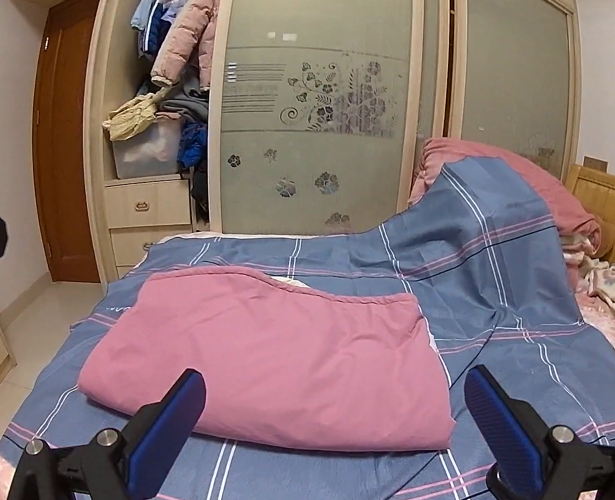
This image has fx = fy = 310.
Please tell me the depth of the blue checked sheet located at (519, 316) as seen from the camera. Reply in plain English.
The blue checked sheet located at (519, 316) is at a depth of 26.1 inches.
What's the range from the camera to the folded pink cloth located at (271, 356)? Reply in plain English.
The depth at the folded pink cloth located at (271, 356) is 15.8 inches.
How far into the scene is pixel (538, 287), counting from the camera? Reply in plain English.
Pixel (538, 287) lies at roughly 27.4 inches from the camera.
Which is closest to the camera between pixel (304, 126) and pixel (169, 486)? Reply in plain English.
Checking pixel (304, 126) against pixel (169, 486), the one with less depth is pixel (169, 486).
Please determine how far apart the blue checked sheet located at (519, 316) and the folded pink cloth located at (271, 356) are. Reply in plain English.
As the crow flies, the blue checked sheet located at (519, 316) to the folded pink cloth located at (271, 356) is 25.7 inches.
